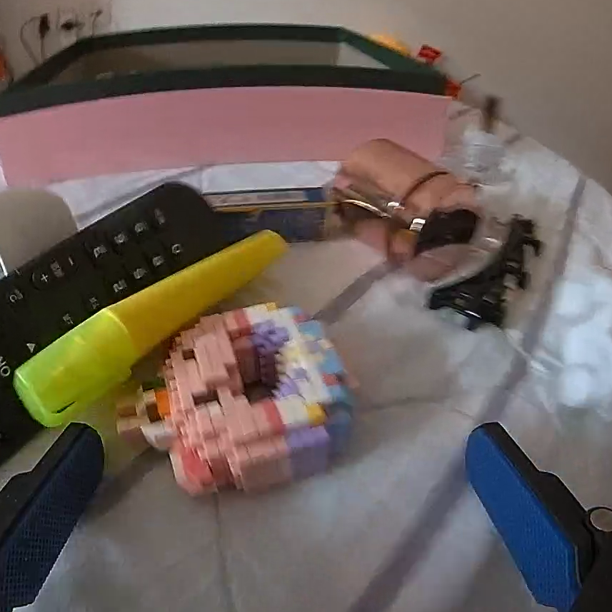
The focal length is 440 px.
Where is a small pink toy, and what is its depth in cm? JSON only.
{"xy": [249, 408], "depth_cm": 10.0}
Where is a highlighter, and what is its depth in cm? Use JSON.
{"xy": [95, 357], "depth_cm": 10.4}
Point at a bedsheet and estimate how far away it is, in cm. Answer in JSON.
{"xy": [345, 611], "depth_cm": 7.8}
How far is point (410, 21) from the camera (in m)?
1.180
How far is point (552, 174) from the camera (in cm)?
27.3
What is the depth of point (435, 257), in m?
0.170
